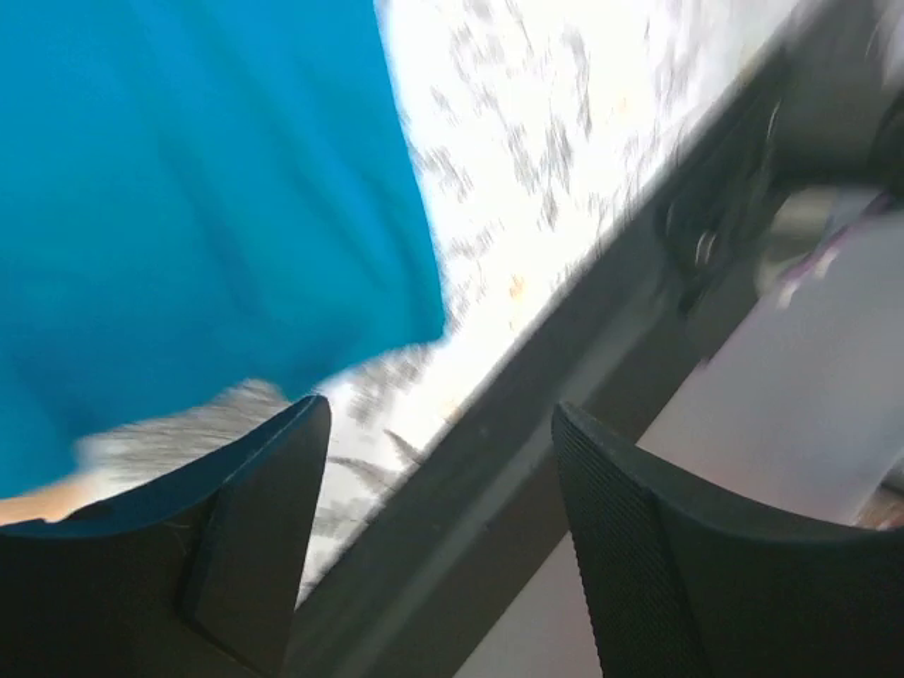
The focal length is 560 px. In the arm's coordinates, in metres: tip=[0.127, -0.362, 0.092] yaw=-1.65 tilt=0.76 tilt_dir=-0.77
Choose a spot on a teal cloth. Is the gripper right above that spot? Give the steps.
Teal cloth: at (215, 222)
Spot straight below the gripper: (338, 340)
Gap right in the picture ≈ -0.039 m
Gap up in the picture ≈ 0.046 m
Picture right, in the arm's axes = (cos(yaw), sin(yaw)) = (cos(-1.65), sin(-1.65)) = (-0.079, -0.997)
Picture up, in the arm's axes = (-sin(yaw), cos(yaw)) = (0.997, -0.079)
Move = gap right × picture right + gap up × picture up = -0.039 × (-0.079, -0.997) + 0.046 × (0.997, -0.079) = (0.049, 0.035) m
Goal = tip + move = (0.127, -0.362) + (0.049, 0.035) = (0.176, -0.327) m
Distance to move = √(0.049² + 0.035²) = 0.060 m
Lined up (within 0.02 m)? 0.060 ≥ 0.02, so no
